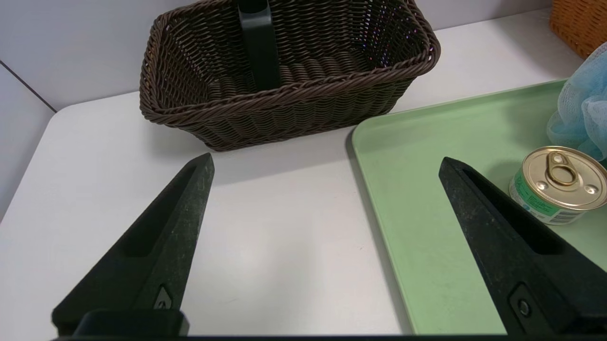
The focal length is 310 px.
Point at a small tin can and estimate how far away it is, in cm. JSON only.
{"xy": [560, 183], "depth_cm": 26.0}
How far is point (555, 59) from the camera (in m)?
0.401
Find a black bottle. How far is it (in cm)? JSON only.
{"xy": [258, 47], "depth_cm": 34.7}
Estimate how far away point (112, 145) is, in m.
0.414
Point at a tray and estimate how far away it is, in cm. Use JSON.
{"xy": [450, 142], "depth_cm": 34.3}
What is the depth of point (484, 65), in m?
0.411
